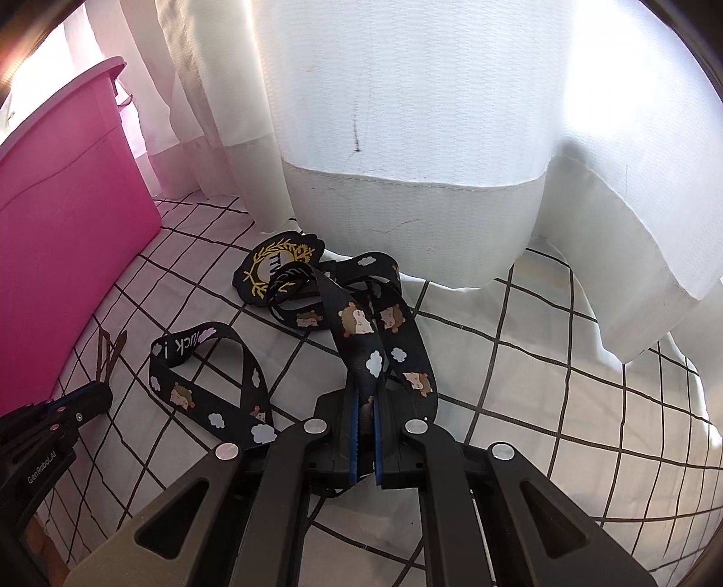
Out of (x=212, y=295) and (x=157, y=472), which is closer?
(x=157, y=472)

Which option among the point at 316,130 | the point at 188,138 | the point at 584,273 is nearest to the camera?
the point at 316,130

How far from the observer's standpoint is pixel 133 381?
12.6 centimetres

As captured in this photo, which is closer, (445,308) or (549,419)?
(549,419)

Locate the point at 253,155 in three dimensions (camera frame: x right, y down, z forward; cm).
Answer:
(-6.7, -9.3, 14.1)

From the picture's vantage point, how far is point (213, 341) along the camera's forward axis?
138mm

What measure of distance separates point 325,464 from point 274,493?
0.017m

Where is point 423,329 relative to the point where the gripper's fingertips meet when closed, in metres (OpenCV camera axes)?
(0.028, -0.026, 0.006)

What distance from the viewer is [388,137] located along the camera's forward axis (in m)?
0.076

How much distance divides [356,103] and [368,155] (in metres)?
0.020

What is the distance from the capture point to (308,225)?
5.73 inches

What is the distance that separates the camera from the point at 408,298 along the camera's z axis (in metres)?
0.146

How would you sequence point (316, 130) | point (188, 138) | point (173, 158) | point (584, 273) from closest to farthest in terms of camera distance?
1. point (316, 130)
2. point (584, 273)
3. point (188, 138)
4. point (173, 158)

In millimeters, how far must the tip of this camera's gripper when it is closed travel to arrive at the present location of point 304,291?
59

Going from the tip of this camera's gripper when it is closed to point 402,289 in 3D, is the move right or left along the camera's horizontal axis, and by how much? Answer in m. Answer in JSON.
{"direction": "right", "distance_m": 0.020}

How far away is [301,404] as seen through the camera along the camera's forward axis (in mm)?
118

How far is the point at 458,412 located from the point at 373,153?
10.9 centimetres

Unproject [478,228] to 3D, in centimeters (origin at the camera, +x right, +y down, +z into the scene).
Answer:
(4.5, -3.1, 10.0)

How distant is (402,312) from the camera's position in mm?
134

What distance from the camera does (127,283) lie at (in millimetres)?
179

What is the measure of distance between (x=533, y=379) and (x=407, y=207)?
9.9 centimetres

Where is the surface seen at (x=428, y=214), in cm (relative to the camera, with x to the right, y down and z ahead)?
(2.5, -3.5, 9.9)

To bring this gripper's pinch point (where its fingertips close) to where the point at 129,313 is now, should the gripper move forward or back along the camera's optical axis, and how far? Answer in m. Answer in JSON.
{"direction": "forward", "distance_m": 0.029}

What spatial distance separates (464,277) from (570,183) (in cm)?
8.5

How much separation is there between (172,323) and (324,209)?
0.121 m

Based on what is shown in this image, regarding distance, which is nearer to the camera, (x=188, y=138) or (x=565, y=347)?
(x=565, y=347)

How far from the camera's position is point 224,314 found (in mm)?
149
